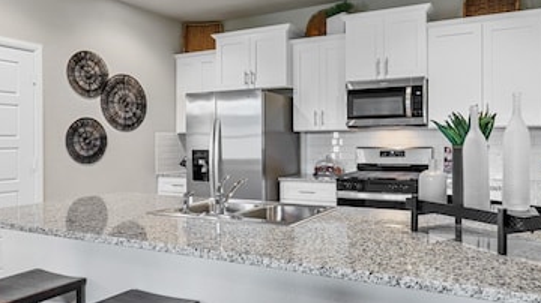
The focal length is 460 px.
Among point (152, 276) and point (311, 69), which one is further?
point (311, 69)

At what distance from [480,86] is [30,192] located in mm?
3698

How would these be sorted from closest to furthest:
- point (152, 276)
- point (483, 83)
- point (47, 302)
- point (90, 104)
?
point (152, 276) → point (47, 302) → point (483, 83) → point (90, 104)

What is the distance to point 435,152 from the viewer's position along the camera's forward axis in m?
4.00

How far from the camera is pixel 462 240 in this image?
130 cm

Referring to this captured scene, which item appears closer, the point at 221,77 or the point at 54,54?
the point at 54,54

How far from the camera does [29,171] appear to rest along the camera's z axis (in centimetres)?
378

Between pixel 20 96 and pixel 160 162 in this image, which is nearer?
pixel 20 96

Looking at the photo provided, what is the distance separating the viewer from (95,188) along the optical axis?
432 cm

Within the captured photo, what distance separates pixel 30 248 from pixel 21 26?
7.36 ft

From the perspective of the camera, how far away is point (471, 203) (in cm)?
131

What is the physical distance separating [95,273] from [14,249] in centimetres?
55

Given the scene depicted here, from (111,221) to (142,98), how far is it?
125 inches

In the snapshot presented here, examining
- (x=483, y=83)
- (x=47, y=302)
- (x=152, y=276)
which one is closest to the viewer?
(x=152, y=276)

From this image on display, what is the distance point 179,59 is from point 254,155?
172cm

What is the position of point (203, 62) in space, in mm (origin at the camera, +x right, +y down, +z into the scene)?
(-717, -976, 4994)

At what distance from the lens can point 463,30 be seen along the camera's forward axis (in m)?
3.59

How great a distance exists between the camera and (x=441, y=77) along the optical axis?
12.1 feet

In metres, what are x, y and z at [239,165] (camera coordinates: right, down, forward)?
(-0.27, 0.13, 4.19)

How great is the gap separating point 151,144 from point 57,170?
109 cm

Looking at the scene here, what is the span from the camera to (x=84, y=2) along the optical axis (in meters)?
4.19

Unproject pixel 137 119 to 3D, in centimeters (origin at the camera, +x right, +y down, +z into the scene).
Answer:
(-134, -33, 473)

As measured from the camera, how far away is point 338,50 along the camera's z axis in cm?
415
